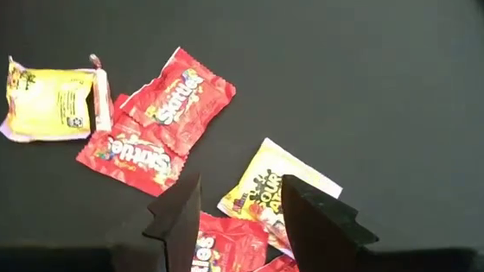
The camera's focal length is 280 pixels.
Tapping the red packet near 184,97 on its right side as the camera sees it: will that move the red packet near 184,97 away from the yellow packet near 47,117?
1: no
2: yes

1

To line the yellow packet near 47,117 up vertically with the red packet near 184,97 in the picture, must the yellow packet near 47,117 slide to the left?
1: yes
2: no

2

